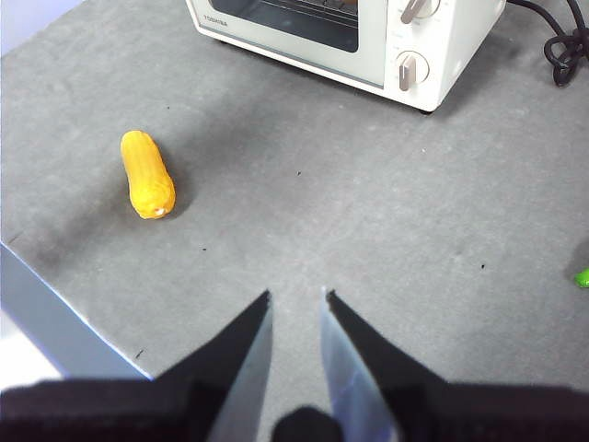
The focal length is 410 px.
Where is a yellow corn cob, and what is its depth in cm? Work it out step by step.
Position in the image: (148, 174)
Edges: (127, 177), (167, 170)
Size in pixels = √((167 − 127)² + (177 − 170)²) = 41 px
Actual size ≈ 4.2 cm
Distance from the camera = focal length × actual size ÷ size in pixels = 410 × 4.2 ÷ 41 = 42.0 cm
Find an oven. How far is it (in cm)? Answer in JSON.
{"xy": [368, 38], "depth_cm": 43.4}
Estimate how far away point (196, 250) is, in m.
0.433
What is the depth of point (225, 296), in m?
0.402
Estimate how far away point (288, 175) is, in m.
0.472
